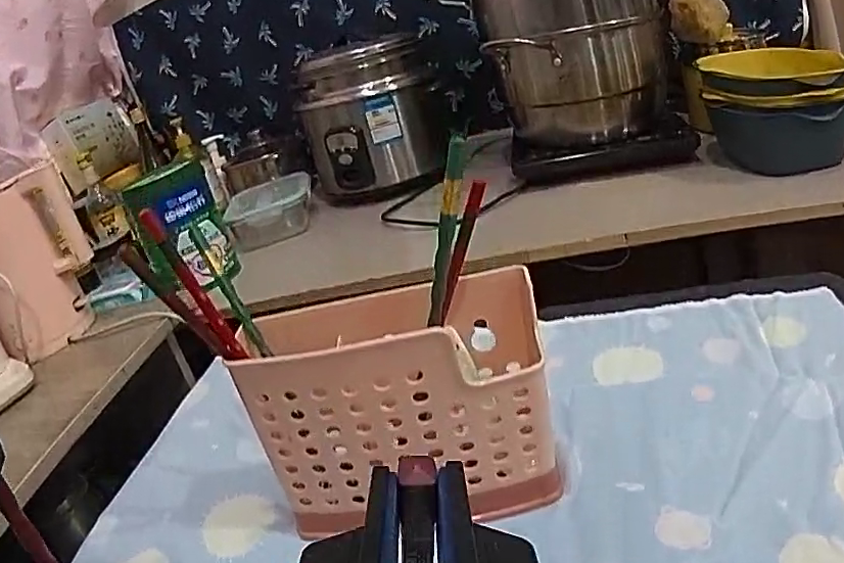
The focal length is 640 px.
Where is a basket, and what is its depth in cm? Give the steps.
Location: (356, 387)
Opposite edges: (260, 440), (546, 383)
Apparent size = sqrt((546 - 260)**2 + (440 - 383)**2) = 292 px
Real size ~ 17.9 cm
Distance from the camera = focal length * real size / apparent size = 640 * 17.9 / 292 = 39.2 cm
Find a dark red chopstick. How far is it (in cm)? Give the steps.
Location: (475, 194)
Opposite edges: (439, 323), (480, 179)
Apparent size = sqrt((480 - 439)**2 + (323 - 179)**2) = 150 px
Real size ~ 8.2 cm
Distance from the camera = focal length * real size / apparent size = 640 * 8.2 / 150 = 35.0 cm
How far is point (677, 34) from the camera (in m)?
0.89
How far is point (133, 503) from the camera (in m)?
0.49
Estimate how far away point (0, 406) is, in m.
0.65
